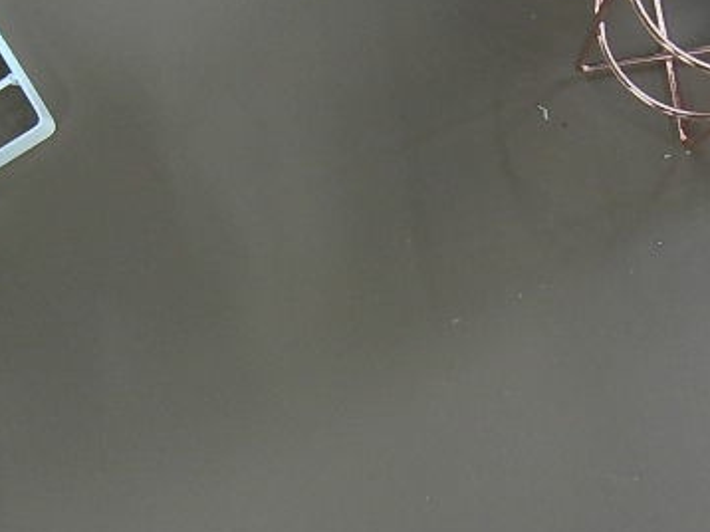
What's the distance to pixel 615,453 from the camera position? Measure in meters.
Pixel 615,453 sits about 0.41 m away.
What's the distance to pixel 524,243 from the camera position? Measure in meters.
Pixel 524,243 sits about 0.42 m away.
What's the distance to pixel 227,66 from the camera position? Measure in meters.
Pixel 227,66 sits about 0.44 m away.
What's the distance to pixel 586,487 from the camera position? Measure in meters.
Pixel 586,487 sits about 0.41 m away.
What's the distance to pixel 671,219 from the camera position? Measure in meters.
Pixel 671,219 sits about 0.41 m away.
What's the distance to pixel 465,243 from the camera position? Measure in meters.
Pixel 465,243 sits about 0.42 m away.
